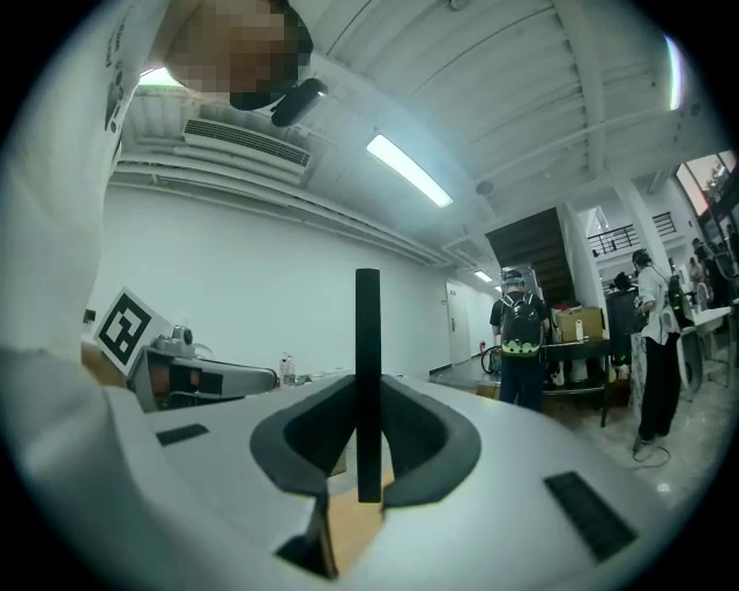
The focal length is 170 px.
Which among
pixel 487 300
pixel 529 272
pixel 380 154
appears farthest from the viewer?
pixel 487 300

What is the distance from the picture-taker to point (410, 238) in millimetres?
2511

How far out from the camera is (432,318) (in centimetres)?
319.8

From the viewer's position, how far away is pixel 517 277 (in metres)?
1.30

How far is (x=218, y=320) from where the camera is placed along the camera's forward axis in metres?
1.33

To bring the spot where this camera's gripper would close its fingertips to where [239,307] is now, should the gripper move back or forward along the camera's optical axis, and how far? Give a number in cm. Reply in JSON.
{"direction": "forward", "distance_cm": 135.5}

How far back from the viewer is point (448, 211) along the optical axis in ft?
7.47

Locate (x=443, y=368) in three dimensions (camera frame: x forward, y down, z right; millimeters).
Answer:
(3145, 1468, 1476)

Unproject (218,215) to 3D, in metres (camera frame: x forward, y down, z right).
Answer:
(1.441, -0.854, -1.617)

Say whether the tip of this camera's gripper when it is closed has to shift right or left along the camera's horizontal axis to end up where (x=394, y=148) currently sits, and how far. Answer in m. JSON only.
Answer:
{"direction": "right", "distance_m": 0.202}

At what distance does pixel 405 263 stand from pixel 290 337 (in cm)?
222.2

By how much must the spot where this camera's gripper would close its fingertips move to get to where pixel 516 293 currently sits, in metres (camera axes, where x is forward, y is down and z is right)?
(1.151, -0.060, 1.291)

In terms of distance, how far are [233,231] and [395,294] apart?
7.522 feet

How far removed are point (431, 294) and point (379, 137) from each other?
2.81 metres

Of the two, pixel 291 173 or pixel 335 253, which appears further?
pixel 335 253

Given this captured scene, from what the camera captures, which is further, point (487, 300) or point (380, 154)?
point (487, 300)

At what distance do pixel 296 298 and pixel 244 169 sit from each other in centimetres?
141.6

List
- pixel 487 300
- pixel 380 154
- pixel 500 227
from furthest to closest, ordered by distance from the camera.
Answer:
pixel 487 300
pixel 500 227
pixel 380 154

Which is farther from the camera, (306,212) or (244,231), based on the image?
(306,212)

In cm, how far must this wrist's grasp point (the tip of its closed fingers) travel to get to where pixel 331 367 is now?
197.6

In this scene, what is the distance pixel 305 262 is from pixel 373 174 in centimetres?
126.9

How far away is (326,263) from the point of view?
2.11 metres

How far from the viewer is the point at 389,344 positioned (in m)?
2.44

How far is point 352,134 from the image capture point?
125.6 centimetres

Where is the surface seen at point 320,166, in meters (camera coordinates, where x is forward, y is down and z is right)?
(1.599, -1.375, -0.523)

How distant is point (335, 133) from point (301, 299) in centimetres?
169.3

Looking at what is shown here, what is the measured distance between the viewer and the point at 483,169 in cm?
149.7
